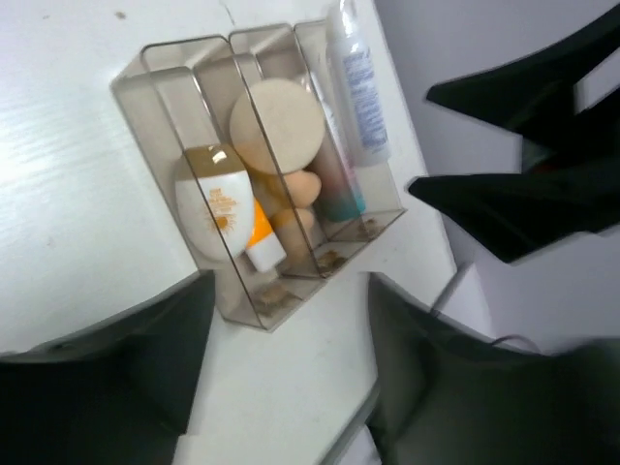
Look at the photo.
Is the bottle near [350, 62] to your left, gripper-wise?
No
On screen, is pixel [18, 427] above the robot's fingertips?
No
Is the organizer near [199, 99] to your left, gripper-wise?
Yes
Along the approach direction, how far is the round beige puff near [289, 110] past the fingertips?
About 234 mm
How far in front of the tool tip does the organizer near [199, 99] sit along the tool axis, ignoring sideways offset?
About 233 mm
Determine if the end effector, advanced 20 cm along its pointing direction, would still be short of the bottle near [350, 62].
Yes
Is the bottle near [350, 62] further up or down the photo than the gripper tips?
Up
